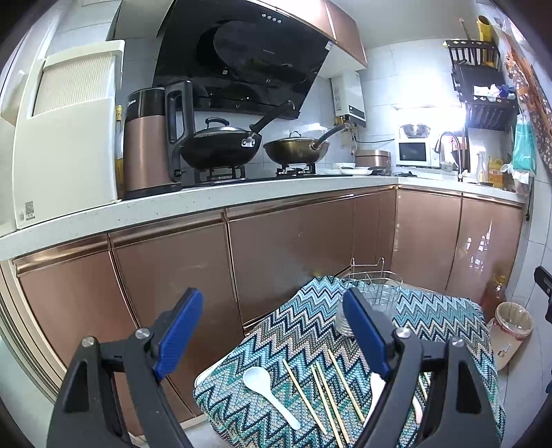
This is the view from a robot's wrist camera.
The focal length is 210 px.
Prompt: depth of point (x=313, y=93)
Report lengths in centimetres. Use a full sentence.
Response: Seen from the camera, point (x=313, y=93) lies at a depth of 134.5 centimetres.

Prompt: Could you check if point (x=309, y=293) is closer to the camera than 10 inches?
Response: No

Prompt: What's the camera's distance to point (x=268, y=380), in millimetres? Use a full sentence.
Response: Point (x=268, y=380) sits 321 millimetres from the camera.

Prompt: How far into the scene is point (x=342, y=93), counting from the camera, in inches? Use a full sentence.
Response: Point (x=342, y=93) appears at a camera distance of 54.3 inches.

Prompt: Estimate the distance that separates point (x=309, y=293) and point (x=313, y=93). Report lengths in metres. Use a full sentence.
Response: distance from point (x=309, y=293) to point (x=313, y=93) is roughly 1.449 metres

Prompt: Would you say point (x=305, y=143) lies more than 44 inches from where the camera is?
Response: No

